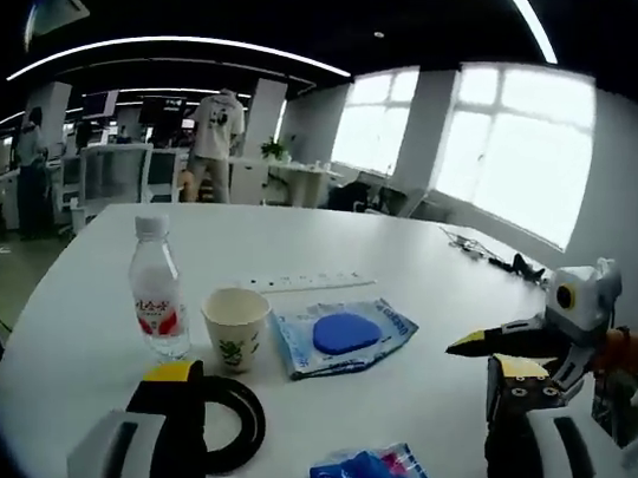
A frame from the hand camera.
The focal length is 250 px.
- the paper cup at (234, 328) or the white table at (290, 230) nearer to camera
- The paper cup
- Estimate the camera's range to the white power strip at (307, 281). I need it in cm.
- About 48.9 centimeters
- is point (454, 370) further away than 20 centimeters from cam
(Y/N)
- Y
- Please compare point (352, 439) and point (254, 203) and say which is nearer to the camera.
- Point (352, 439)
